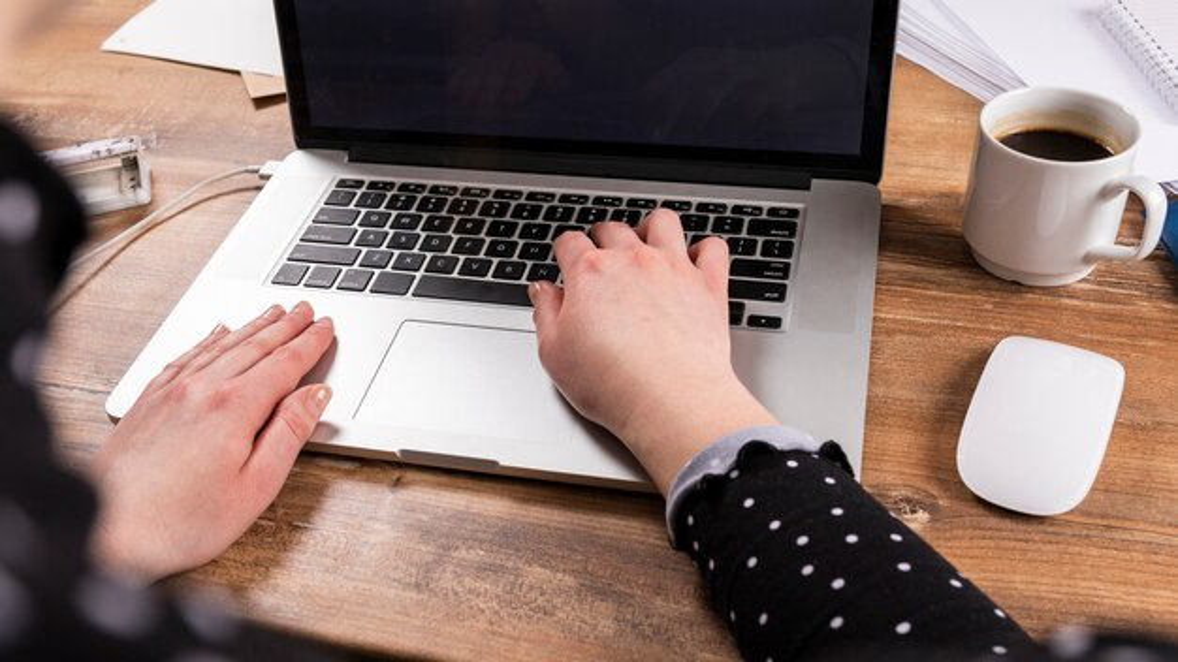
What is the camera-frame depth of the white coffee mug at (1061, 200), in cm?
78.6
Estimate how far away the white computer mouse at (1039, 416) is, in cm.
66.8
